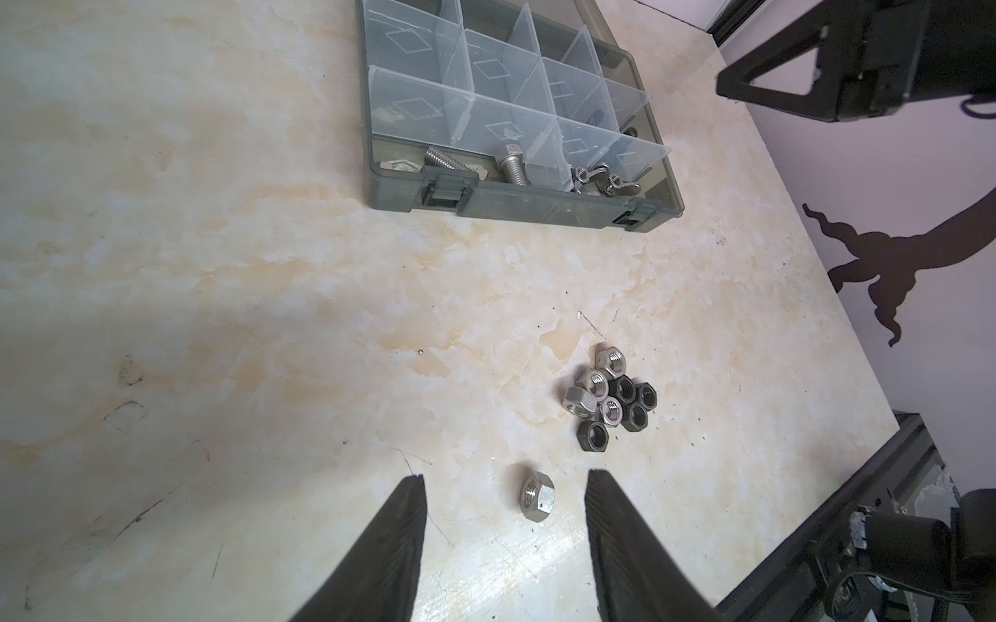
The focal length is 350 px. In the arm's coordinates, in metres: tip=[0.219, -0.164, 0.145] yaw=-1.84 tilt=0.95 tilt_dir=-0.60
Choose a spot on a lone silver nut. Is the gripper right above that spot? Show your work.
Lone silver nut: pixel (537, 495)
Going straight down, the gripper lands at: (405, 477)
Gap right in the image ≈ 0.079 m
Gap up in the image ≈ -0.011 m
Image right, in the arm's axes = (cos(yaw), sin(yaw)) = (cos(-1.84), sin(-1.84)) = (-0.266, -0.964)
Image up, in the arm's axes = (-sin(yaw), cos(yaw)) = (0.964, -0.266)
Move = gap right * image right + gap up * image up = 0.079 * (-0.266, -0.964) + (-0.011) * (0.964, -0.266) = (-0.032, -0.073) m
New position = tip + move = (0.219, -0.164) + (-0.032, -0.073) = (0.187, -0.237) m
Length of the move = sqrt((-0.032)^2 + (-0.073)^2) = 0.080 m
Lined up (within 0.02 m)? 0.080 >= 0.02, so no
